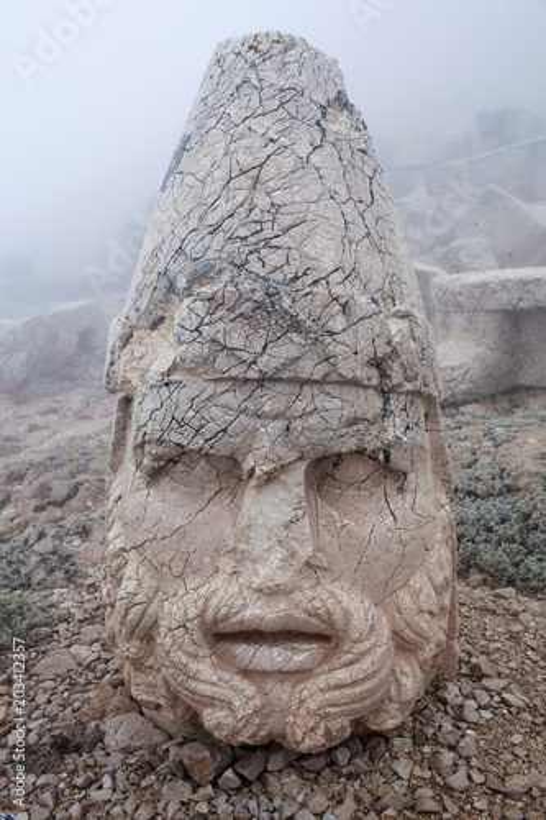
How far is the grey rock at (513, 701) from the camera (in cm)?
222.5
